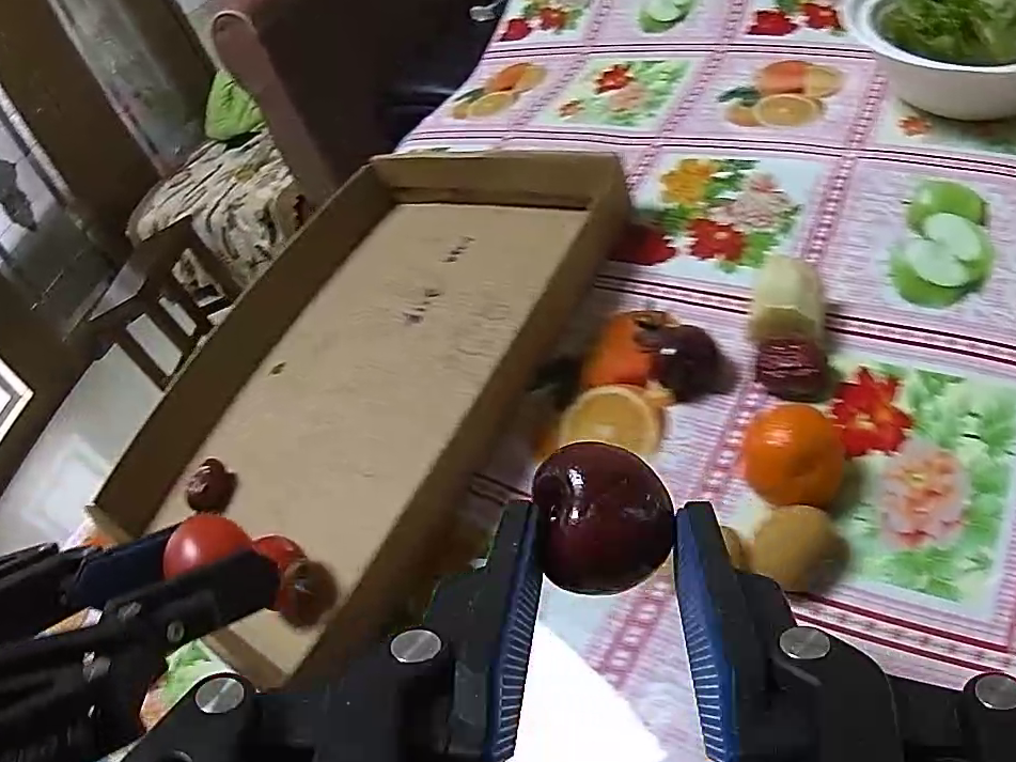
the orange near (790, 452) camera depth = 20.3 cm.
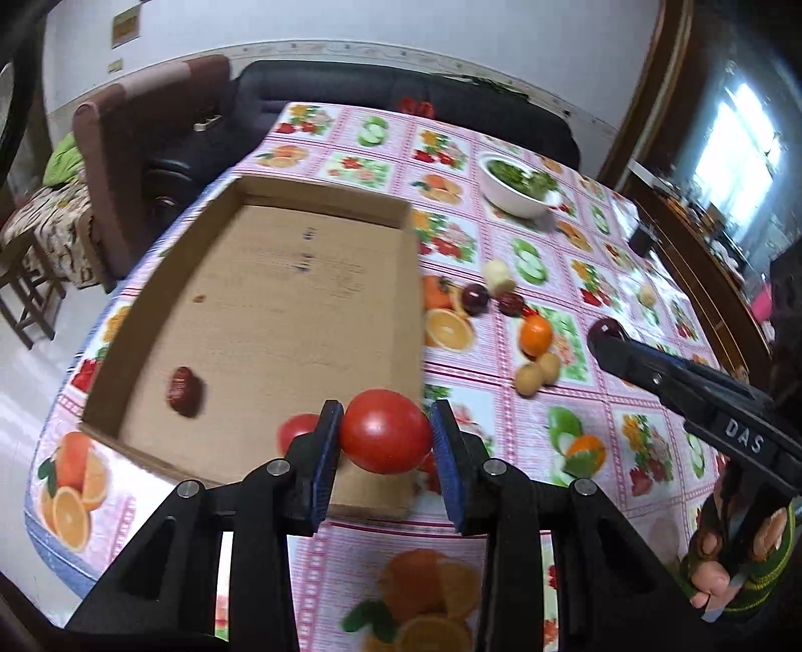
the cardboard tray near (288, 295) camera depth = 24.7 cm.
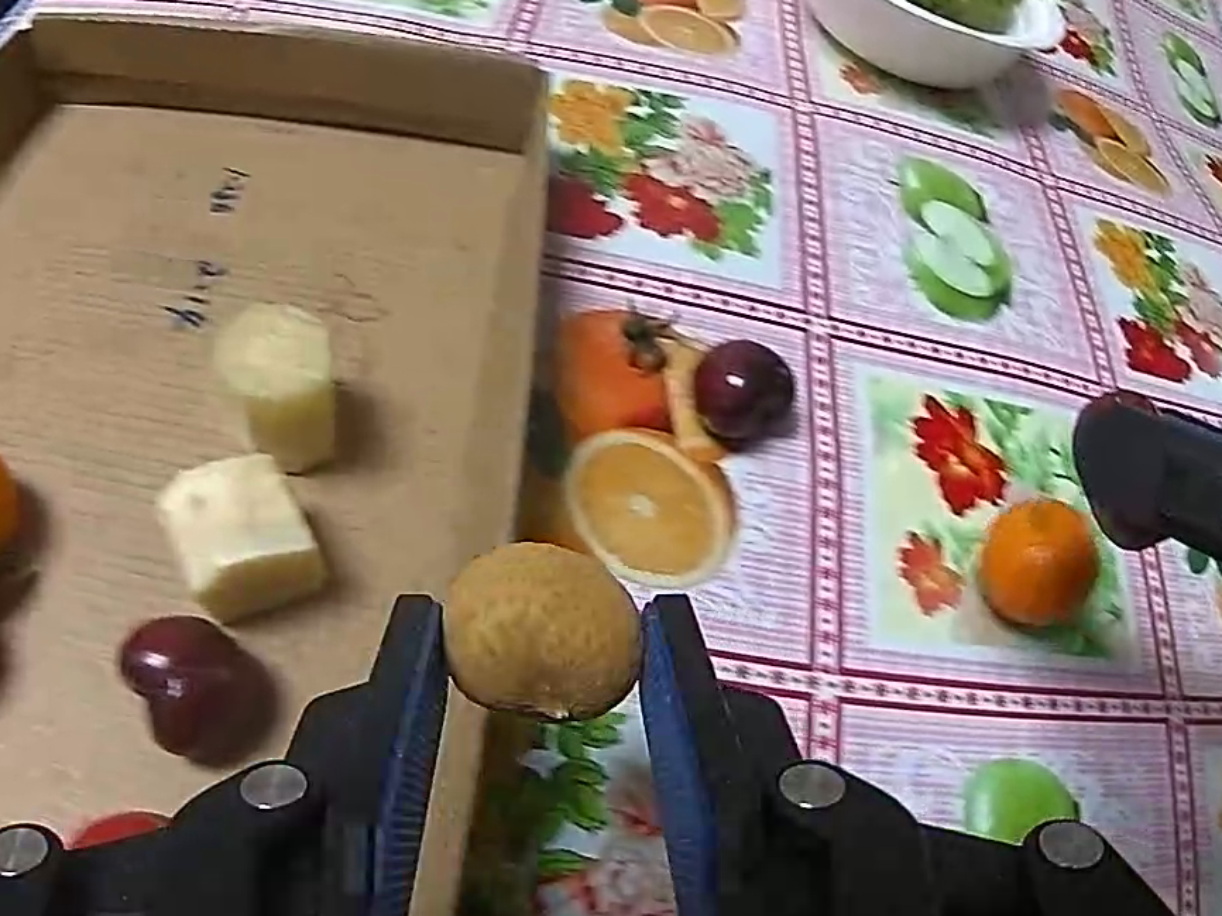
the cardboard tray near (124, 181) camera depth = 27.0 cm.
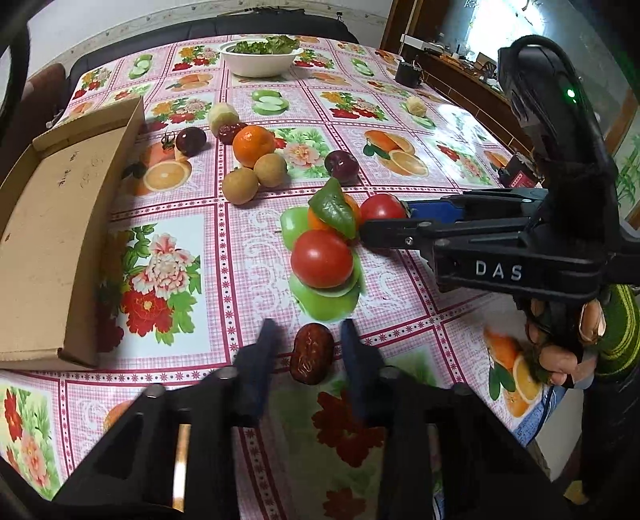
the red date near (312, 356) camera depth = 10.9 cm.
